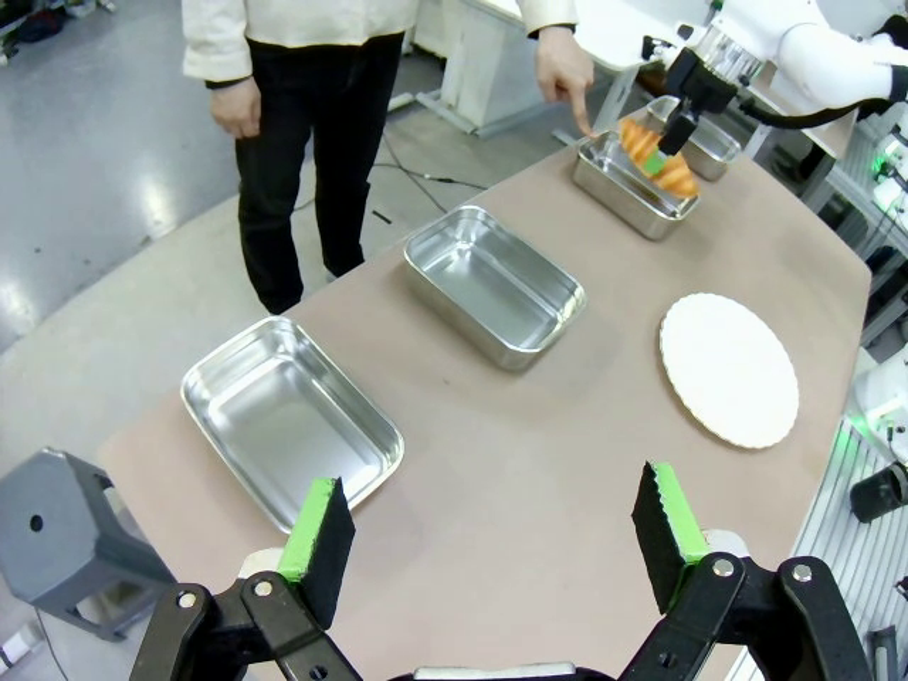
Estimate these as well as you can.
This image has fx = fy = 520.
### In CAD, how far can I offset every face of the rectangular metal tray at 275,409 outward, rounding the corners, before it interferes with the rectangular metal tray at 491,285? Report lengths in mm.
126 mm

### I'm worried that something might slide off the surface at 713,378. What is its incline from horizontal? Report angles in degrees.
3°

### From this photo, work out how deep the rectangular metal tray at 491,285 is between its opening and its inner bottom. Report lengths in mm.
50 mm

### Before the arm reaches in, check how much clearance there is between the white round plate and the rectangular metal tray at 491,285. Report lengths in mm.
114 mm

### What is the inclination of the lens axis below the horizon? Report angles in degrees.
56°

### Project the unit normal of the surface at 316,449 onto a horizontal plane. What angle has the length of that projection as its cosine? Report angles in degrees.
88°

